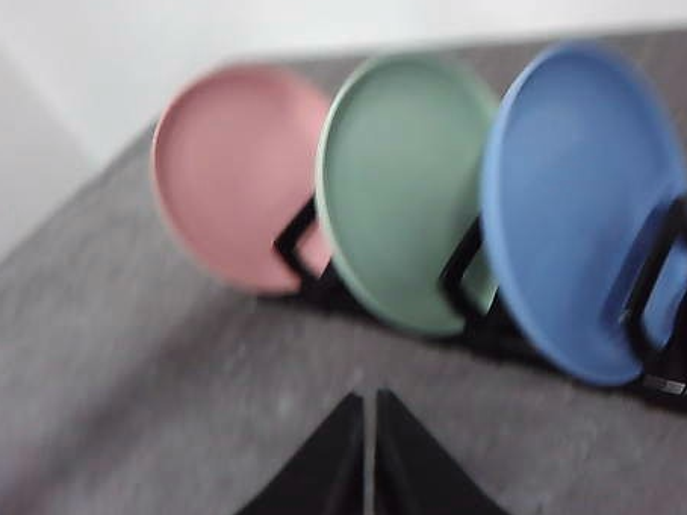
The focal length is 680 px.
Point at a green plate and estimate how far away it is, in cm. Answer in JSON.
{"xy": [409, 120], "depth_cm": 48.4}
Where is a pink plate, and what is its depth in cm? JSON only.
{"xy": [235, 146], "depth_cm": 59.0}
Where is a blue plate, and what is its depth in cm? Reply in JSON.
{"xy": [584, 170], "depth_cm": 41.8}
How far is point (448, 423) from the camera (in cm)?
45.5
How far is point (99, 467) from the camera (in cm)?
55.1
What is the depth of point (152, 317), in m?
0.671
